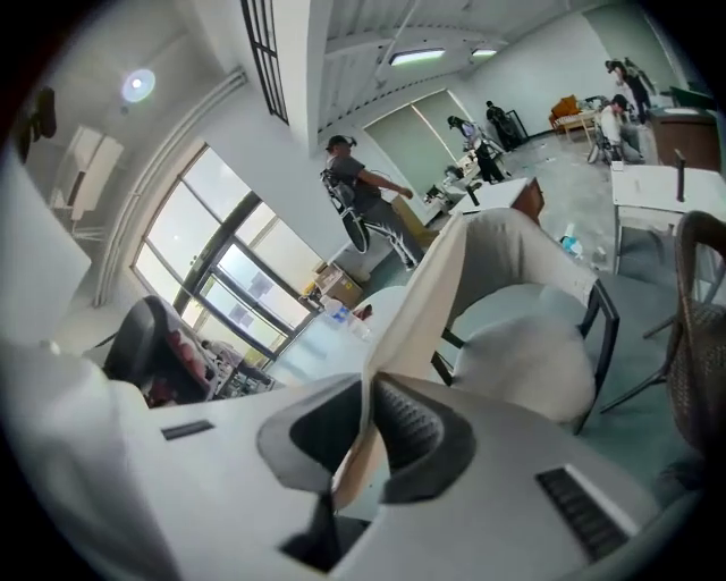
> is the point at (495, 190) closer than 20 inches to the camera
Nope.
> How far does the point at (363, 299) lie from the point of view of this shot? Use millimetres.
2623 millimetres.
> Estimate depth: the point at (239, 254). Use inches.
112.7 inches.
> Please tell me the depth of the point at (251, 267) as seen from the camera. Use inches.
117.5 inches.
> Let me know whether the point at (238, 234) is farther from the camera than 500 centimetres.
Nope.
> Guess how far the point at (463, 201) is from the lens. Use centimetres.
137.6 centimetres.
